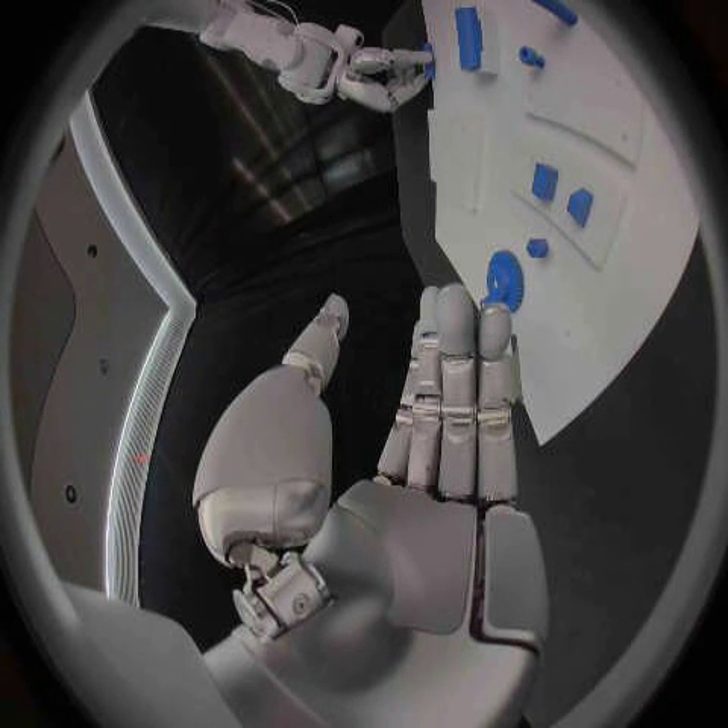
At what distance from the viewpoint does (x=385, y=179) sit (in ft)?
2.896

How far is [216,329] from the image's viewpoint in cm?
117.1

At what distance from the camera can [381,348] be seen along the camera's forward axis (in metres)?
0.786

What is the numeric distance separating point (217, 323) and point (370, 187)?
119.3 cm

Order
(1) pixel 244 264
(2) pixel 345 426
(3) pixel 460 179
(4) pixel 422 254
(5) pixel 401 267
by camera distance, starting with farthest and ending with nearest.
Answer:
(1) pixel 244 264
(5) pixel 401 267
(2) pixel 345 426
(4) pixel 422 254
(3) pixel 460 179

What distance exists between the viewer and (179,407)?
1.041 metres

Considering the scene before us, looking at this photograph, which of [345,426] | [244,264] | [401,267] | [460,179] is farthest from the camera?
[244,264]

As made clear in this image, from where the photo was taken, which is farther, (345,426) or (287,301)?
(287,301)

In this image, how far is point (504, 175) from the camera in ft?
0.489

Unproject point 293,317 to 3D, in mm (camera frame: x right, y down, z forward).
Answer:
(-352, -187, 974)

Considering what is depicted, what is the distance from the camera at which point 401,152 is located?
1.303 feet

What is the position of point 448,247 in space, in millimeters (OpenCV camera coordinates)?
(153, -170, 330)

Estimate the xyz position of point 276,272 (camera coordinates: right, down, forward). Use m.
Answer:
(-0.547, -0.464, 1.168)

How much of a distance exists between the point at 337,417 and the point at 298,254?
2.886ft

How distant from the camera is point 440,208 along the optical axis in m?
0.311

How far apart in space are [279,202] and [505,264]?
1.187 metres

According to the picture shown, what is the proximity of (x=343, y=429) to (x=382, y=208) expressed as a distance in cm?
94.0

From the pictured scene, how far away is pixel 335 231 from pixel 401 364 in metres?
0.766

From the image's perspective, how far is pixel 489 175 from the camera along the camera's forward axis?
170 millimetres

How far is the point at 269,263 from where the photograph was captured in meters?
1.192

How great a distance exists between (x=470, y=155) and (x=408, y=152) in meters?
0.246

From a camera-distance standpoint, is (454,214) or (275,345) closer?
(454,214)
